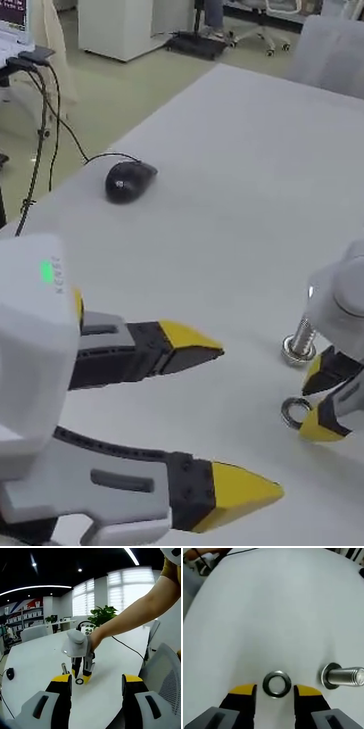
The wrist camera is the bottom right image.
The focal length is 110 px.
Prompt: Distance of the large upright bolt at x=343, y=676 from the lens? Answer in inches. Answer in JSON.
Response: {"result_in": 3.2}

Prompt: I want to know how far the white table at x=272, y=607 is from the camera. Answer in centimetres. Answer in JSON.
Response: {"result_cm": 15.5}

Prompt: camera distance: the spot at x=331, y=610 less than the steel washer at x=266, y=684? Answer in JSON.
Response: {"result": false}

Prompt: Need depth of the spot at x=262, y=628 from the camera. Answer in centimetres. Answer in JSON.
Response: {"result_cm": 14.5}

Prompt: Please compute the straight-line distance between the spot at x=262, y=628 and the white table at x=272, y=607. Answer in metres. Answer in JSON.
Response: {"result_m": 0.037}

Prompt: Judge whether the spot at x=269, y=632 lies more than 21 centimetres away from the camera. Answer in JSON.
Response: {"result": false}

